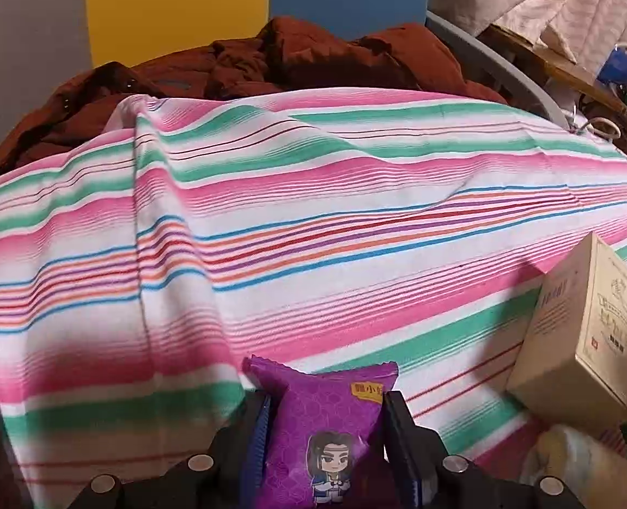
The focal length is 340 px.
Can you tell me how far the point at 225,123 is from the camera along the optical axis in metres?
0.213

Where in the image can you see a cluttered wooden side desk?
[622,83]

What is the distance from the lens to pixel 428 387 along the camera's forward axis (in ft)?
0.428

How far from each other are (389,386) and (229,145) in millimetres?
169

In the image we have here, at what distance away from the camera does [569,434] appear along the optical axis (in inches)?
3.61

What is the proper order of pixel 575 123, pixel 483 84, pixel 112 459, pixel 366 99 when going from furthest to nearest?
pixel 575 123
pixel 483 84
pixel 366 99
pixel 112 459

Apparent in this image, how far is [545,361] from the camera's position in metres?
0.115

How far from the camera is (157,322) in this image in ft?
0.426

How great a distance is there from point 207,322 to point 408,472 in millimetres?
92

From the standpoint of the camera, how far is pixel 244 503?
63mm

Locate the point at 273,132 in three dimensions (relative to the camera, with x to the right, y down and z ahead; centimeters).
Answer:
(-2.6, -8.1, 20.9)

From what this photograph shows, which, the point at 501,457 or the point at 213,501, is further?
the point at 501,457

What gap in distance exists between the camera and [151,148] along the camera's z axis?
0.183 meters

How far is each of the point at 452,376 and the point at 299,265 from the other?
0.289 ft

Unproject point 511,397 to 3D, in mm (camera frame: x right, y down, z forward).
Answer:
(96, 65, 130)

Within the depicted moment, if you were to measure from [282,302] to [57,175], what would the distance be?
205 millimetres

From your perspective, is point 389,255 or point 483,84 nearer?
point 389,255

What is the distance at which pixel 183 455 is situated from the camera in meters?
0.100

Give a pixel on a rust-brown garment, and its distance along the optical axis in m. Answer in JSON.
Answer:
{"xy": [311, 60], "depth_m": 0.379}
